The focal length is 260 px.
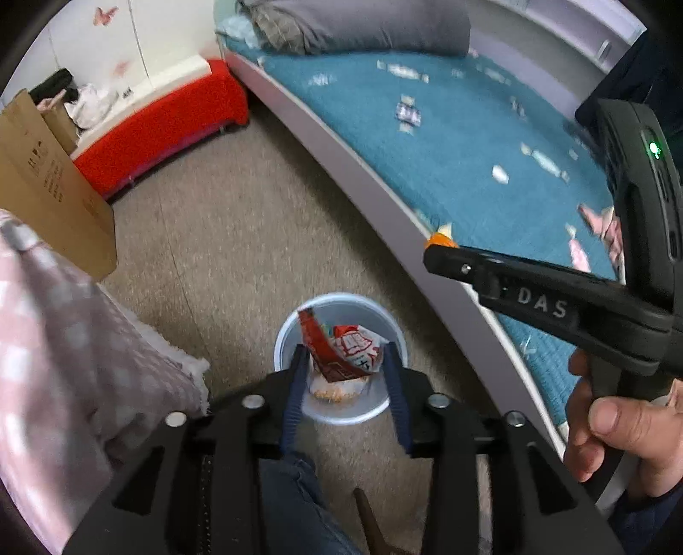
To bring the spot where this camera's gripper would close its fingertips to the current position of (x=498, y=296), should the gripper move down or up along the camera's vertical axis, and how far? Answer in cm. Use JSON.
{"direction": "up", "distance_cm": 3.0}

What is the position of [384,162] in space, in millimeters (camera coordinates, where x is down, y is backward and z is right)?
(-222, -434, 74)

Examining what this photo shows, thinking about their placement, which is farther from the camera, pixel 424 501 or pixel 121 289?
pixel 121 289

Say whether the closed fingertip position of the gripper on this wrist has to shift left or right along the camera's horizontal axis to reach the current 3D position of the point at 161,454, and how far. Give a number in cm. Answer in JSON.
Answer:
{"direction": "left", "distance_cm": 4.8}

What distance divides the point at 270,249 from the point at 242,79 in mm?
761

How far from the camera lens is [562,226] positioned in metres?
0.421

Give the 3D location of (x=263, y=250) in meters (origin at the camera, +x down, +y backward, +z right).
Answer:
(-0.113, -0.820, -0.261)

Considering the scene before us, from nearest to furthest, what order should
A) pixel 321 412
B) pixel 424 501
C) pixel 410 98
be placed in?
1. pixel 321 412
2. pixel 410 98
3. pixel 424 501

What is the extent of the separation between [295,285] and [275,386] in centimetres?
71.5

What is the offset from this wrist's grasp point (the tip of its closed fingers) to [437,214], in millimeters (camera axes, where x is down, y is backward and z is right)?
(-149, -265, 152)

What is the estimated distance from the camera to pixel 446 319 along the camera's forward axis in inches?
18.92

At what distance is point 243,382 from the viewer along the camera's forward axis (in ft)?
2.214

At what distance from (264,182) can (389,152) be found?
63.6cm

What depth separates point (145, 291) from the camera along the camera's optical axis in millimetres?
734

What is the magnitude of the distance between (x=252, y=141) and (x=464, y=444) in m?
1.248

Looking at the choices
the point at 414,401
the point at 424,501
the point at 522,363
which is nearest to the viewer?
the point at 414,401

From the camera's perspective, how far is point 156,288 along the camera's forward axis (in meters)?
0.741

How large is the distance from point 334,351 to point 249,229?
82.3 centimetres

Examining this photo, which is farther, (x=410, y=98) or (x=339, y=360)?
(x=410, y=98)

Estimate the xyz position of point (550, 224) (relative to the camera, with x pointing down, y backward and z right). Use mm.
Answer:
(-127, -416, 434)

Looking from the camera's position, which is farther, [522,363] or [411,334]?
[411,334]

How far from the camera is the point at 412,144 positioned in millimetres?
454

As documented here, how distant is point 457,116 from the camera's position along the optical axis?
52.4 centimetres

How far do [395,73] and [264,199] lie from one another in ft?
2.065

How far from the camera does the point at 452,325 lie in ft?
1.541

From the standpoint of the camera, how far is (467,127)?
1.667ft

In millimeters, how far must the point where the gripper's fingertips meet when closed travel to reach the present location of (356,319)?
464
